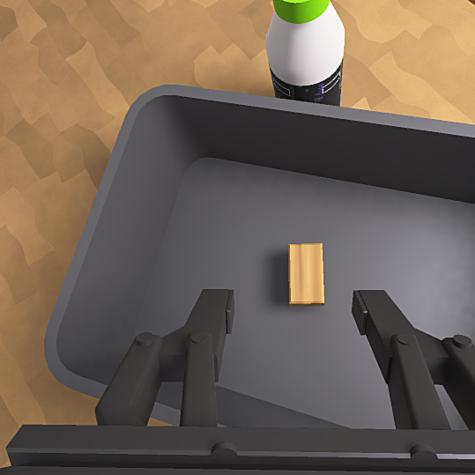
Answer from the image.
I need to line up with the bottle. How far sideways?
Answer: 0.5 inches to the right
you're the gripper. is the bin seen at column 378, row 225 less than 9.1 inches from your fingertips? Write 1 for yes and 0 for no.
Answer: 1
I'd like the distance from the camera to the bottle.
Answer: ~8.3 inches
